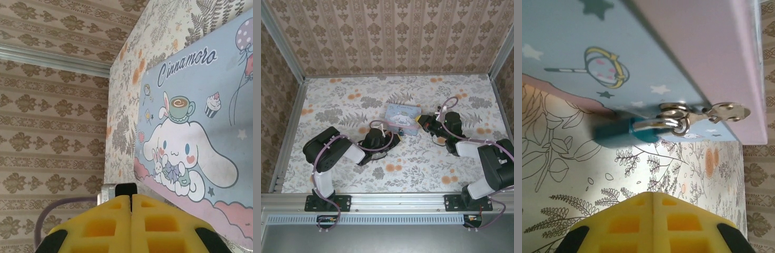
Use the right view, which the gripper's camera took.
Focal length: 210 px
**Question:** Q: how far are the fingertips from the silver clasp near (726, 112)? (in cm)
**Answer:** 5 cm

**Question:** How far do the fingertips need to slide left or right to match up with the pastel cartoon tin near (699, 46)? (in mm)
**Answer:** 11 mm right

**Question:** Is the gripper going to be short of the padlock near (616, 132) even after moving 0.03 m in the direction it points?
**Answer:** no

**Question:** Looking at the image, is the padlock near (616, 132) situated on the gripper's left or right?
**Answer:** left

